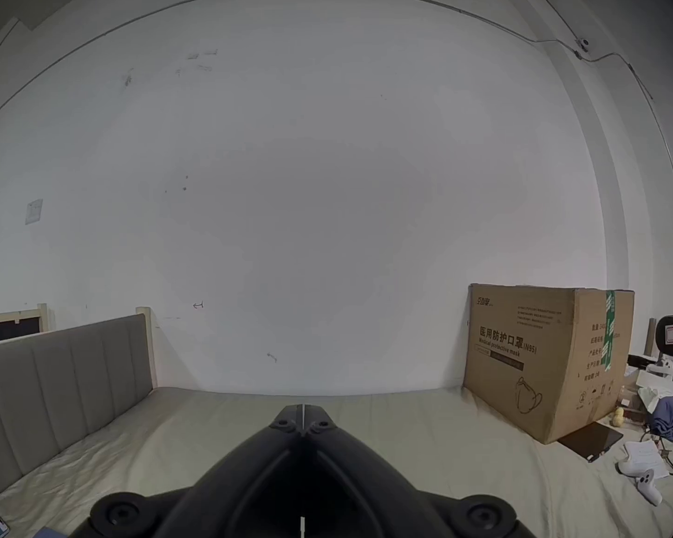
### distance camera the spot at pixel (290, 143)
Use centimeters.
Roughly 113.0 cm from the viewpoint.

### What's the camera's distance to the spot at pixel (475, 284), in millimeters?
1160 mm or so.

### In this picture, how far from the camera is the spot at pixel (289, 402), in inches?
Looks like 38.3 in.

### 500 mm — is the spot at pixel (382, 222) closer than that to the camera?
no

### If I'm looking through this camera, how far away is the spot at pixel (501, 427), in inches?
It's 28.0 in away.

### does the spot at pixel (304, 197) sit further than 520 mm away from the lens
yes

